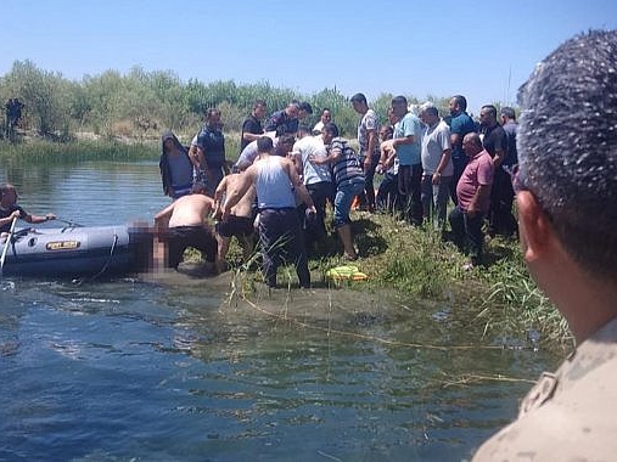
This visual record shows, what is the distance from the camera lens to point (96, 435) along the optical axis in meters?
5.12

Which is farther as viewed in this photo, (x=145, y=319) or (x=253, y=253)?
(x=253, y=253)

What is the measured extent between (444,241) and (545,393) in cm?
890

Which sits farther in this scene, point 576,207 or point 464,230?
point 464,230

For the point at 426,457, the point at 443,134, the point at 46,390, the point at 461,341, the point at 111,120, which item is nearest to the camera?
the point at 426,457

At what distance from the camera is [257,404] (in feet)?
18.6

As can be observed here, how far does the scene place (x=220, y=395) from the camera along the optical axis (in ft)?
19.2

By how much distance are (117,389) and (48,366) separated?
0.88 metres

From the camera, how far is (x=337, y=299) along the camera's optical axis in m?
8.67

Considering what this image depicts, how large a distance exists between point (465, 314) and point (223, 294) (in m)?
2.81

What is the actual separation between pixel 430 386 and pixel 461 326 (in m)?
1.83

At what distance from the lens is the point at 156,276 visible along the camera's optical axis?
10.0 metres

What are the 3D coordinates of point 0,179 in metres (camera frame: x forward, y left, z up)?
(23.15, 9.05, 1.52)

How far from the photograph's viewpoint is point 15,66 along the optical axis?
44949 mm

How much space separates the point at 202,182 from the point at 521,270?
4.53 metres

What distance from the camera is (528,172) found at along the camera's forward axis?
1089 millimetres

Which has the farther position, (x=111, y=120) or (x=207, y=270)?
(x=111, y=120)

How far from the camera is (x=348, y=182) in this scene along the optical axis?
966 centimetres

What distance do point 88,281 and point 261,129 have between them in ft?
11.0

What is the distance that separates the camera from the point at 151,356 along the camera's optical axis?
22.2ft

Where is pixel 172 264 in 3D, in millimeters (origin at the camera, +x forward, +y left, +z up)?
(10012, 1745, -429)

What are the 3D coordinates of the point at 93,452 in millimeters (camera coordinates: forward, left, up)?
(4881, 1340, -1383)

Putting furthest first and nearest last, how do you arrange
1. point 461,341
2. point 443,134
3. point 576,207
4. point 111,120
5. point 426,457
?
1. point 111,120
2. point 443,134
3. point 461,341
4. point 426,457
5. point 576,207
